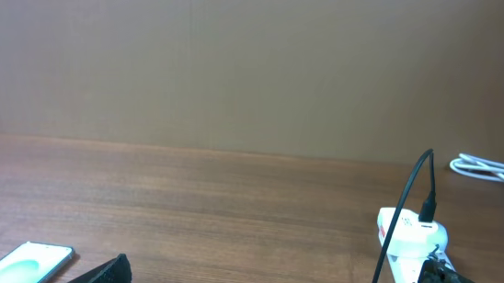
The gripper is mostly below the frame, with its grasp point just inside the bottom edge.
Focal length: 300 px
How far the fingers are from the phone at [17, 276]?
It's 35.3 centimetres.
